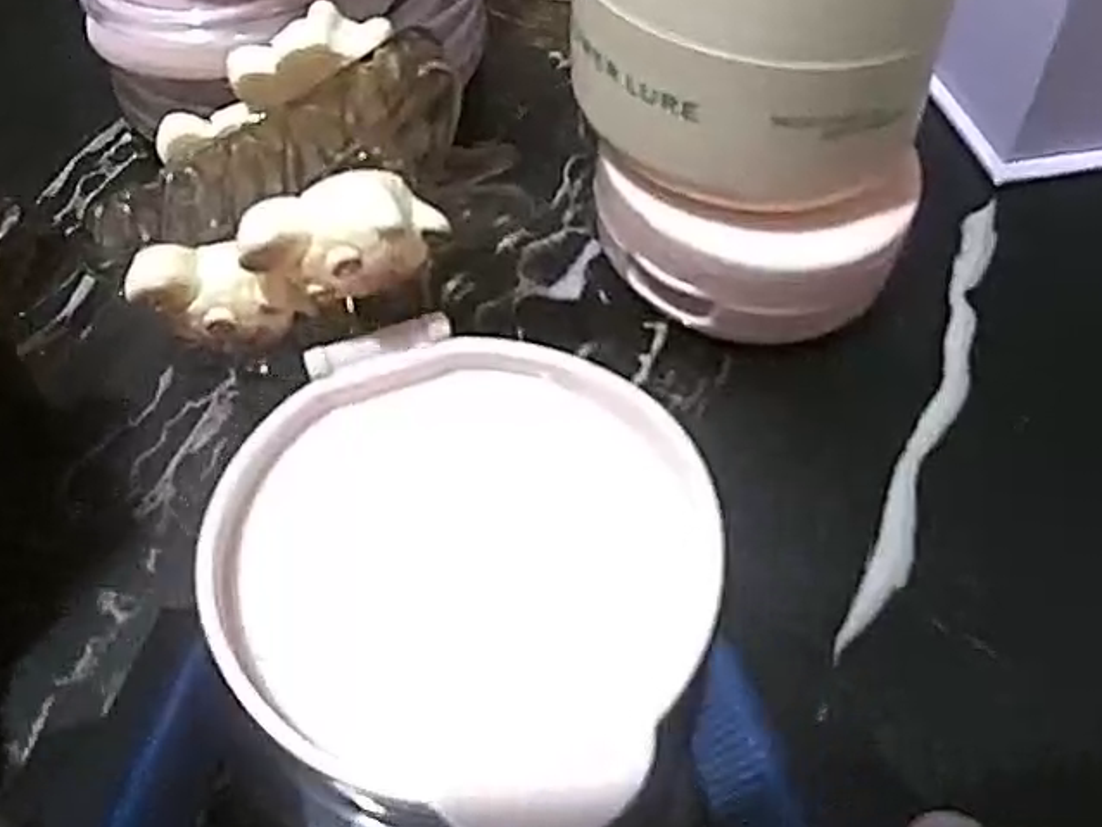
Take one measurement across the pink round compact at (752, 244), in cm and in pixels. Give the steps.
Actual size ≈ 4.4 cm
Opposite edges: (603, 246), (902, 244)
Size in pixels = sqrt((902 - 603)^2 + (246 - 244)^2) = 299 px
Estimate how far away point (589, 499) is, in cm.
12.3
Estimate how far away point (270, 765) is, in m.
0.123
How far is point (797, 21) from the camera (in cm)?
11.3
